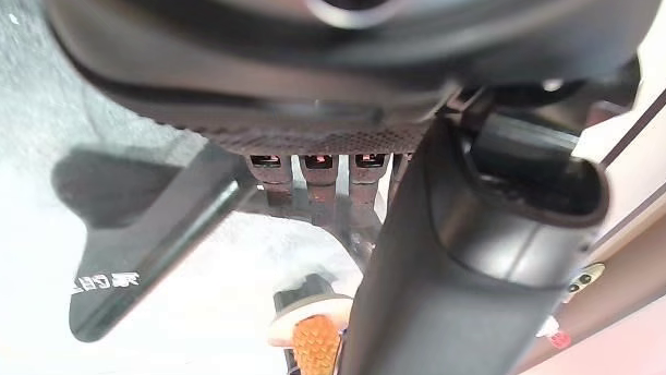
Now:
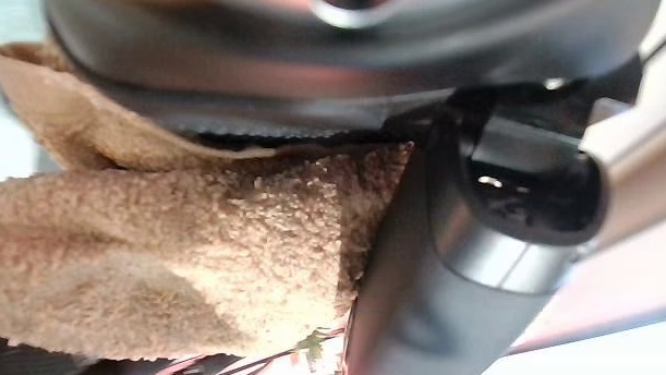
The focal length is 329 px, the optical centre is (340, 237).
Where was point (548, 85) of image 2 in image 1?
on the gripper
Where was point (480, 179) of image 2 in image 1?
on the gripper
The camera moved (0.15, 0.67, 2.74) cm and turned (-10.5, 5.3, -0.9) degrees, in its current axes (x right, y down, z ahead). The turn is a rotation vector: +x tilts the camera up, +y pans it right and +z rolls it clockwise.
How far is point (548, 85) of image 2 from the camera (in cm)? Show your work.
Same point in image 1: it moves with the camera, so can't triangulate
Depth by eye ~ 5.0 cm
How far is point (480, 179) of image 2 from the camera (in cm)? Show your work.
Same point in image 1: it moves with the camera, so can't triangulate
Depth by eye ~ 5.4 cm
